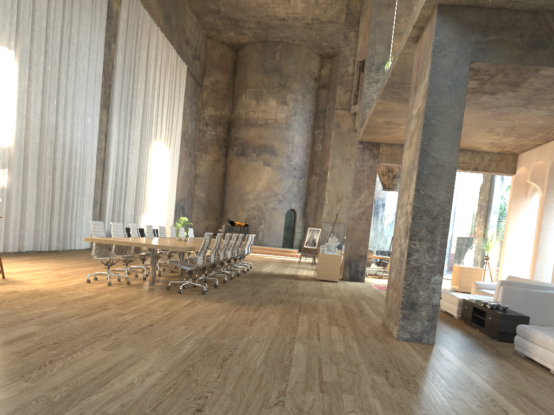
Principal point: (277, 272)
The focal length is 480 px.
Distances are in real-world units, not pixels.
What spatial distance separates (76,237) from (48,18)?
5651 mm

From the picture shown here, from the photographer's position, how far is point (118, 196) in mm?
16478

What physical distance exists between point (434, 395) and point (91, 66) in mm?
13845

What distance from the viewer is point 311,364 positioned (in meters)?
4.19

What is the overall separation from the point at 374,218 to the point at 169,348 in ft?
76.7

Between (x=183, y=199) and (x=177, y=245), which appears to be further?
(x=183, y=199)

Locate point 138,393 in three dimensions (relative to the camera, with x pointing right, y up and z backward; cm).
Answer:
(-90, -79, -308)

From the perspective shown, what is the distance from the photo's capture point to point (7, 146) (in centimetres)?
1038

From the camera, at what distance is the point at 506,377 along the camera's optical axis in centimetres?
442

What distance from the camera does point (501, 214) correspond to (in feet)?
92.5

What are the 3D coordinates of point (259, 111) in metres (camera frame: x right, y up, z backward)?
(-0.95, 8.91, -26.41)

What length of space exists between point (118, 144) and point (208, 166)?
11.5 meters

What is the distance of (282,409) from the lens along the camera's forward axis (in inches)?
120

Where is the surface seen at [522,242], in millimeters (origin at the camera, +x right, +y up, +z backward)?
(6680, 784, -12916)

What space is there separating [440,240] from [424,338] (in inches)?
45.9

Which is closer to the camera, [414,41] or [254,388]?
[254,388]

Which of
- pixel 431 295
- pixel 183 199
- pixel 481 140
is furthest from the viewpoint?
pixel 183 199

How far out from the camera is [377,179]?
2622 centimetres

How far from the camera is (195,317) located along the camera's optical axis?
19.0 ft

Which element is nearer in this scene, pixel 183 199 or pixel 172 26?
pixel 172 26

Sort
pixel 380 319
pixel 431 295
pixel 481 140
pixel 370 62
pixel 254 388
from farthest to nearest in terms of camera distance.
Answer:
pixel 370 62
pixel 481 140
pixel 380 319
pixel 431 295
pixel 254 388

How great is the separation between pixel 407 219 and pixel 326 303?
2776 millimetres

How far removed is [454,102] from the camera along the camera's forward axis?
541 centimetres
